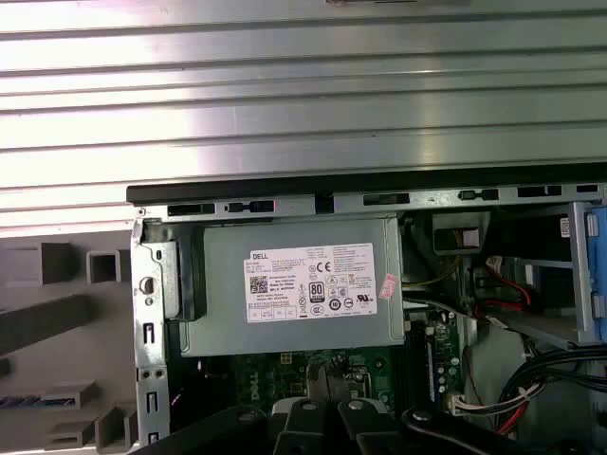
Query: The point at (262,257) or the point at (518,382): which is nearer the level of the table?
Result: The point at (518,382)
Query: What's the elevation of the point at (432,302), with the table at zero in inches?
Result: ~0.7 inches
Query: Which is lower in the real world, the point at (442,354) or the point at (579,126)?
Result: The point at (579,126)
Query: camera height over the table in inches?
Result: ~14.9 inches
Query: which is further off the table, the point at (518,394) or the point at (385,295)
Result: The point at (385,295)
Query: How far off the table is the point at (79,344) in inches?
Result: ~0.0 inches
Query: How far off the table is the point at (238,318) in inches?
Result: ~6.1 inches
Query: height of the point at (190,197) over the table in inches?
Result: ~6.6 inches
